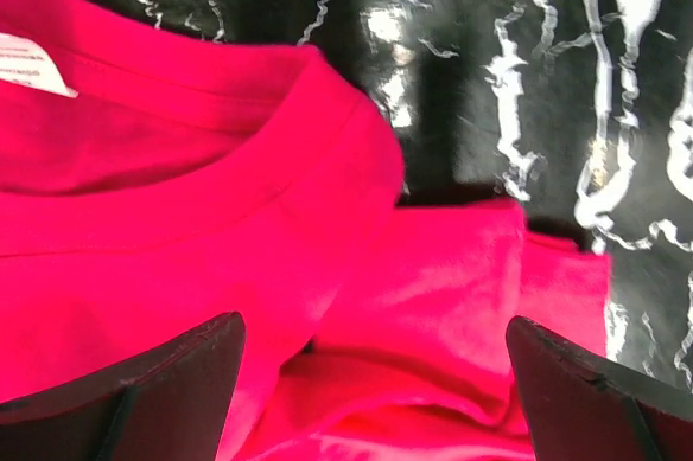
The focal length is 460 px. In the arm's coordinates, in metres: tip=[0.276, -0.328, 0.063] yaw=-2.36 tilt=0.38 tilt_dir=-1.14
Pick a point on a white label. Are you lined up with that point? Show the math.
White label: at (27, 66)
Spot straight below the gripper: (364, 274)
Error right in the image ≈ -0.097 m
Error up in the image ≈ 0.074 m
Image right, in the arm's axes = (cos(yaw), sin(yaw)) = (cos(-2.36), sin(-2.36)) = (-0.710, -0.704)
Image up, in the arm's axes = (-sin(yaw), cos(yaw)) = (0.704, -0.710)
Move = error right × image right + error up × image up = -0.097 × (-0.710, -0.704) + 0.074 × (0.704, -0.710) = (0.121, 0.016) m
New position = tip + move = (0.276, -0.328) + (0.121, 0.016) = (0.397, -0.312) m
Distance to move = √(0.121² + 0.016²) = 0.122 m
Lined up (within 0.02 m)? 0.122 ≥ 0.02, so no
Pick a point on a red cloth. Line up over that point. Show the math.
Red cloth: at (211, 179)
Spot straight below the gripper: (364, 274)
Error right in the image ≈ -0.051 m
Error up in the image ≈ 0.039 m
Image right, in the arm's axes = (cos(yaw), sin(yaw)) = (cos(-2.36), sin(-2.36)) = (-0.710, -0.704)
Image up, in the arm's axes = (-sin(yaw), cos(yaw)) = (0.704, -0.710)
Move = error right × image right + error up × image up = -0.051 × (-0.710, -0.704) + 0.039 × (0.704, -0.710) = (0.064, 0.008) m
New position = tip + move = (0.276, -0.328) + (0.064, 0.008) = (0.340, -0.320) m
Distance to move = √(0.064² + 0.008²) = 0.064 m
Lined up to begin with (within 0.02 m)? 0.064 ≥ 0.02, so no
